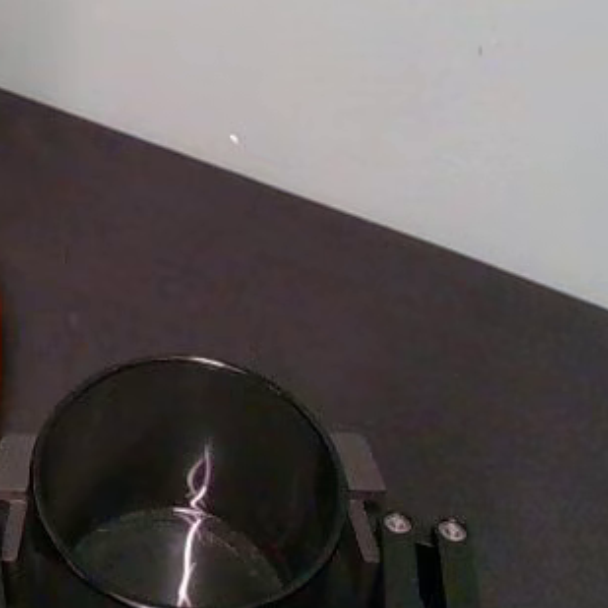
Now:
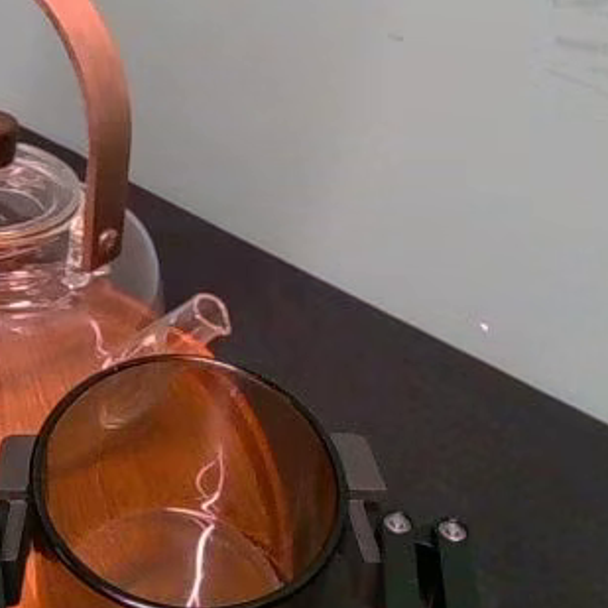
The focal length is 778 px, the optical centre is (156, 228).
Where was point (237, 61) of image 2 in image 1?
out of view
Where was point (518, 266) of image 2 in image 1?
[252, 69]
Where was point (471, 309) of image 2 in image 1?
[219, 122]
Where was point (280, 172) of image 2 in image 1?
[24, 8]
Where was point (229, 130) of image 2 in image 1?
out of view
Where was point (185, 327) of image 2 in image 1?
out of view
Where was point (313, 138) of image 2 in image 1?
out of view
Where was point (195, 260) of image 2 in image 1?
out of view
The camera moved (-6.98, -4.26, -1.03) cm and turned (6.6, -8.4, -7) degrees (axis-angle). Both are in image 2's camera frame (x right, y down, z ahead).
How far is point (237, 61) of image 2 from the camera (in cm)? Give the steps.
Match in image 1: out of view, so can't triangulate
Depth: about 46.2 cm
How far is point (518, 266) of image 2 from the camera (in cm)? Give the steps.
Match in image 1: (252, 69)
Lens distortion: small
Corrected for the turn = (252, 69) rotated by (-6.6, 8.4, 7) degrees = (382, 177)
Shift in x = 382 - 518 = -136 px
Pixels from centre = 382 - 156 = 226 px
Depth = (focal length * move right - pixels from centre * move ahead) / shift = (778 * (-6.98) - 226 * (-1.03)) / (-136) = (-5430.44 - (-232.78)) / (-136) = -5197.66 / (-136) = 38.2 cm
